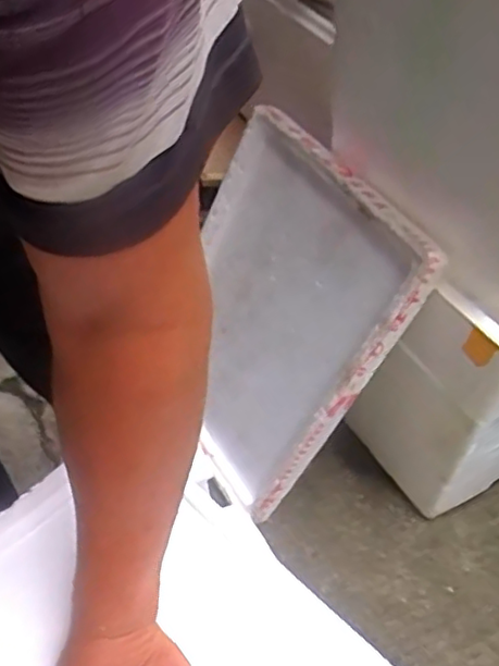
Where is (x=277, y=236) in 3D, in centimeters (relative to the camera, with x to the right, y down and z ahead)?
(4.5, -15.5, 116.4)

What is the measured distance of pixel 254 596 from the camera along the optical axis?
0.509 metres

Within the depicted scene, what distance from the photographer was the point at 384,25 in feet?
2.909

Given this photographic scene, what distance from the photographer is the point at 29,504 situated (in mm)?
539

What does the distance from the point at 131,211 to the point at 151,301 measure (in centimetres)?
4.4

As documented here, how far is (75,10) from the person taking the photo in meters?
0.230

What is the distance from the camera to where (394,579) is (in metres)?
1.158

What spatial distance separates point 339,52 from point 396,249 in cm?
27.5

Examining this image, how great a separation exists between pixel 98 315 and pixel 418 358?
82.8cm

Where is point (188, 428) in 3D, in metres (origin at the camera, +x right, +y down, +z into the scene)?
(-0.035, 0.055, 0.386)

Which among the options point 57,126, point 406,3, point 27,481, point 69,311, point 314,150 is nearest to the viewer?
point 57,126

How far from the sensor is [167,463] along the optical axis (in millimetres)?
387

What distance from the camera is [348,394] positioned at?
1057 millimetres

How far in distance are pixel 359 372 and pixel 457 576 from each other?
0.436m

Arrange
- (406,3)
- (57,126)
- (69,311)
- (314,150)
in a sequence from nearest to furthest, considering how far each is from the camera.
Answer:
(57,126)
(69,311)
(406,3)
(314,150)

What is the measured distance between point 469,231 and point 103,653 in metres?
0.714

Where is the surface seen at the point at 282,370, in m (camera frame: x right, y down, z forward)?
(0.054, 0.067, 1.162)

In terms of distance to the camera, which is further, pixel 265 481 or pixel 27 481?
pixel 27 481

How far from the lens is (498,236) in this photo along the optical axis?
0.890 meters

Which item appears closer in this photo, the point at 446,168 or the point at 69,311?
the point at 69,311

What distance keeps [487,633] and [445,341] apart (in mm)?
497

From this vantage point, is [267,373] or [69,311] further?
[267,373]

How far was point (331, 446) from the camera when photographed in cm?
136.1
